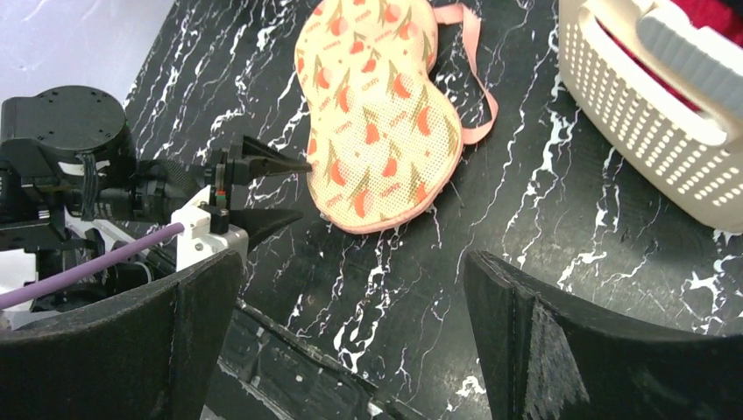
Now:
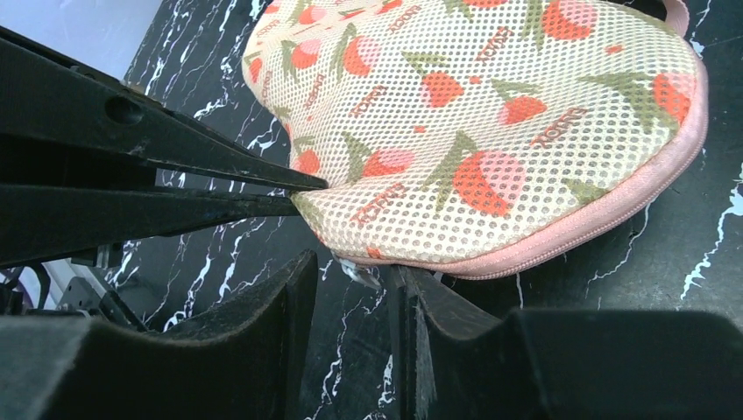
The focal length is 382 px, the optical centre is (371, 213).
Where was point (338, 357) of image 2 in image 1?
[341, 274]
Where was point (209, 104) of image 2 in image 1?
[229, 112]
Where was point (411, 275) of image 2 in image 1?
on the gripper
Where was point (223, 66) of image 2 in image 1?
[238, 83]
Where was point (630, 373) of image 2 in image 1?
on the gripper
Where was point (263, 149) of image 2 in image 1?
[278, 149]
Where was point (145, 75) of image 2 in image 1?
[159, 80]
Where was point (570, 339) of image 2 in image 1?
on the gripper
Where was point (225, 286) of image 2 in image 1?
hidden
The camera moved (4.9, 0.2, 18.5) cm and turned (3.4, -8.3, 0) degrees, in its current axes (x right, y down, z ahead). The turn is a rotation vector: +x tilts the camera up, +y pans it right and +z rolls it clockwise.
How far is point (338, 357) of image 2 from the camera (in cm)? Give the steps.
Same point in image 1: (341, 274)
Lens distortion: small
Corrected for the turn = (341, 274) rotated by (-3.4, 8.3, 0) degrees = (396, 297)
Disparity in y = 297 - 357 = -60 px
Pixels from centre = 297 - 213 = 84 px
Depth = (focal length × move down - pixels from centre × move ahead) / disparity = (382 × 0.2 - 84 × 18.5) / (-60) = (76.4 - 1554) / (-60) = -1477.6 / (-60) = 24.6 cm
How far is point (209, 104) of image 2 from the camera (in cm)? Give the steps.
Same point in image 1: (229, 112)
Lens distortion: small
Corrected for the turn = (229, 112) rotated by (-3.4, 8.3, 0) degrees = (291, 140)
Disparity in x = 291 - 209 = 82 px
Pixels from centre = 291 - 371 = -80 px
Depth = (focal length × move right - pixels from centre × move ahead) / disparity = (382 × 4.9 - (-80) × 18.5) / 82 = (1871.8 - (-1480)) / 82 = 3351.8 / 82 = 40.9 cm
